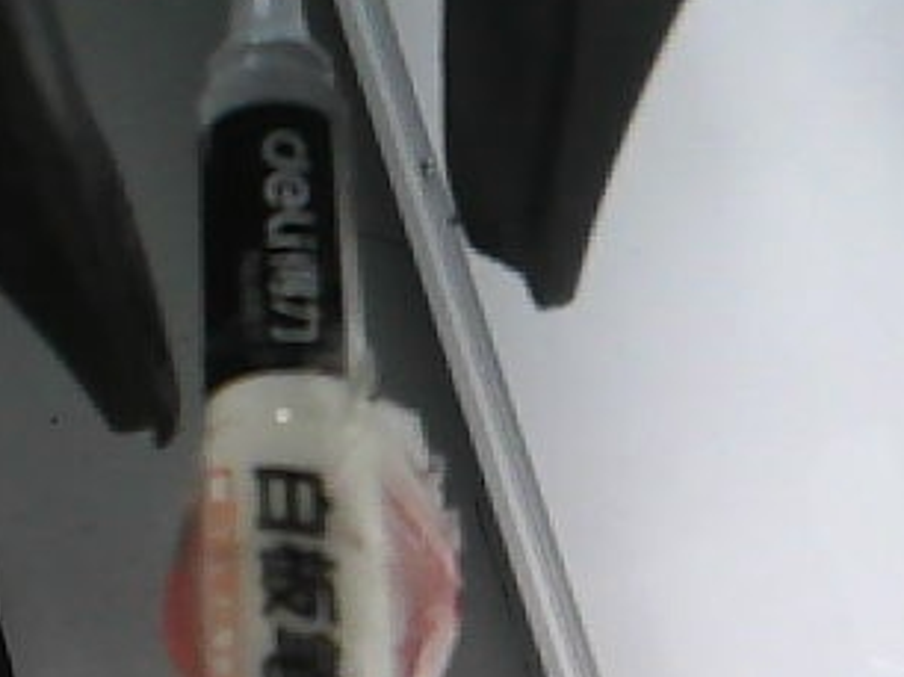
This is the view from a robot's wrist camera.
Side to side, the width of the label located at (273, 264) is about 12 mm.
